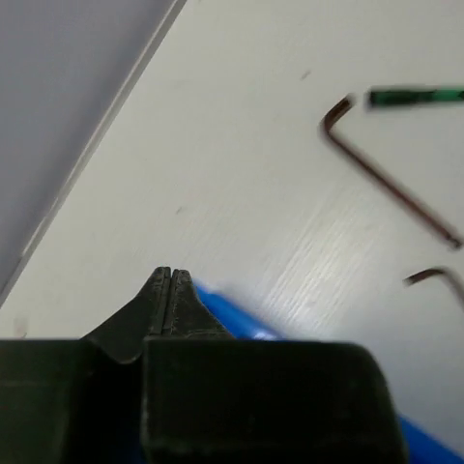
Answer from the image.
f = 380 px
In the camera image, which side of the blurry thin screwdriver at x=425, y=95, left or right, is the one farther from the gripper?
A: left B: right

B

After a vertical flip (top swapped with bottom), which half of the image would the long hex key at x=393, y=185 be in, right or left?
A: right B: left

A

Swiping the blurry thin screwdriver at x=425, y=95 away from the gripper: right or left, from the camera's view?
A: right B: left

A

